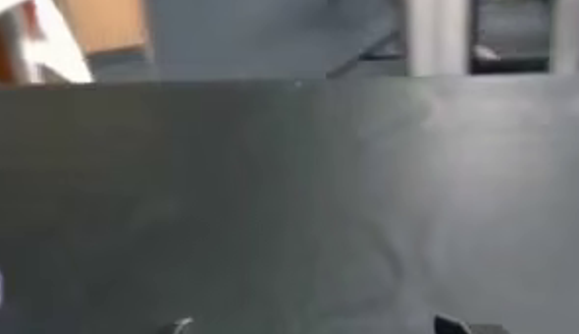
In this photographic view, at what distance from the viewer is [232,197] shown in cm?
49.5

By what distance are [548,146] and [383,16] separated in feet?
9.075

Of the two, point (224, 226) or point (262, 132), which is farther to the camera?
point (262, 132)

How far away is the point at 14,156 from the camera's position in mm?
585

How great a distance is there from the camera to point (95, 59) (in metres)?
2.882

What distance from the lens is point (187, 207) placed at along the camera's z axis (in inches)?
19.21

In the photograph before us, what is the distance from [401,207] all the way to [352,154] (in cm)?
8.5

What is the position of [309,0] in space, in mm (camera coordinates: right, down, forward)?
(103, -891, 3490)

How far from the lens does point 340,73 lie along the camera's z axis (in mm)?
2535

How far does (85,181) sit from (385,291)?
0.913ft

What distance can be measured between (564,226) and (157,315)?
0.270 metres

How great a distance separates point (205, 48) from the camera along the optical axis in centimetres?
301.7

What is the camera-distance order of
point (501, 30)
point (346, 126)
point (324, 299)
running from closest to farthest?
point (324, 299) < point (346, 126) < point (501, 30)

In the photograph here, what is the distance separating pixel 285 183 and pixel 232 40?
2671 millimetres

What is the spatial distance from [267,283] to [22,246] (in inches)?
7.51

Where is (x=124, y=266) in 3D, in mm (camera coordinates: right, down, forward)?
(-113, 67, 437)

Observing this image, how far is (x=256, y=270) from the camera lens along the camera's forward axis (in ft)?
1.378

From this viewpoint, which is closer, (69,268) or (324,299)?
(324,299)

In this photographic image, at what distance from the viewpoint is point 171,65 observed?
2885 millimetres

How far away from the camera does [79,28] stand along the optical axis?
2.733 m

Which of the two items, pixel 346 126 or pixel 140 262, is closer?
pixel 140 262

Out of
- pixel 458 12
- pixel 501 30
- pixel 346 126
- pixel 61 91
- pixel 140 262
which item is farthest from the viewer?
pixel 501 30

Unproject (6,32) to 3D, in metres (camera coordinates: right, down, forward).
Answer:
(-0.570, -0.271, 1.296)
